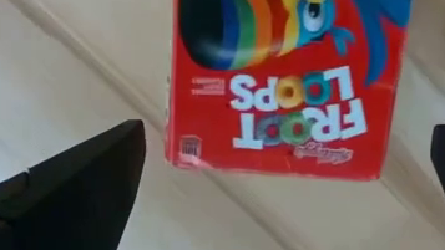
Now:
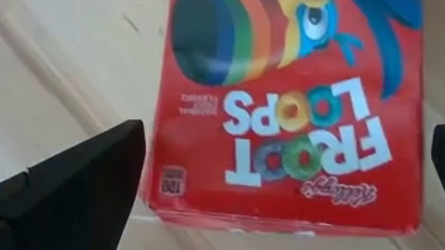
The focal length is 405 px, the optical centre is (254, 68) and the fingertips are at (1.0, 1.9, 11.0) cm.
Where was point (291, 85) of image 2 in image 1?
[289, 70]
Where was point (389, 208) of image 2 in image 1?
[360, 165]
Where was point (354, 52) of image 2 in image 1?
[346, 44]
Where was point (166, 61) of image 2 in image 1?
[177, 49]
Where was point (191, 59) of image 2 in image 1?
[199, 48]
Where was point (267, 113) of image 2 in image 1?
[267, 93]
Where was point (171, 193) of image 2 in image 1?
[189, 155]
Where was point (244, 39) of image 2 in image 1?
[248, 30]
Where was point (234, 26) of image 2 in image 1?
[239, 18]
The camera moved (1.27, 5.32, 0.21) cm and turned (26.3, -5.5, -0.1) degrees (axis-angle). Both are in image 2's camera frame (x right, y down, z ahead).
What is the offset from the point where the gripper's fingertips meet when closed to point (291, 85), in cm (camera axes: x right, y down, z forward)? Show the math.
In image 1: (289, 70)
Lens distortion: small
Corrected for the turn = (289, 70) rotated by (-26.3, 5.5, 0.1) degrees = (336, 272)
Shift in y = 272 - 85 = 187 px
Pixels from centre = 272 - 68 = 204 px
Depth = (focal length * move down - pixels from centre * move ahead) / shift = (405 * 5.32 - 204 * 0.21) / 187 = (2154.6 - 42.84) / 187 = 2111.76 / 187 = 11.3 cm
Right of the camera = (x - centre x) * depth / focal length = (291 - 254) * 11.3 / 405 = 1.0 cm
Down from the camera = (y - centre y) * depth / focal length = (85 - 68) * 11.3 / 405 = 0.5 cm
Offset = (right, down, depth) - fingertips = (1.0, 0.5, 11.3) - (1.0, 1.9, 11.0) = (0.0, -1.4, 0.3) cm
Between the fingers? maybe
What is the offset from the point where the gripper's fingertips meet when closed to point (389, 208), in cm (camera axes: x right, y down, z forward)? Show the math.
In image 1: (360, 165)
Lens distortion: small
Corrected for the turn = (360, 165) rotated by (-26.3, 5.5, 0.1) degrees = (439, 415)
Shift in y = 415 - 208 = 207 px
Pixels from centre = 415 - 68 = 347 px
Depth = (focal length * move down - pixels from centre * move ahead) / shift = (405 * 5.32 - 347 * 0.21) / 207 = (2154.6 - 72.87) / 207 = 2081.73 / 207 = 10.1 cm
Right of the camera = (x - centre x) * depth / focal length = (389 - 254) * 10.1 / 405 = 3.4 cm
Down from the camera = (y - centre y) * depth / focal length = (208 - 68) * 10.1 / 405 = 3.5 cm
Offset = (right, down, depth) - fingertips = (3.4, 3.5, 10.1) - (1.0, 1.9, 11.0) = (2.4, 1.6, -0.9) cm
Between the fingers? maybe
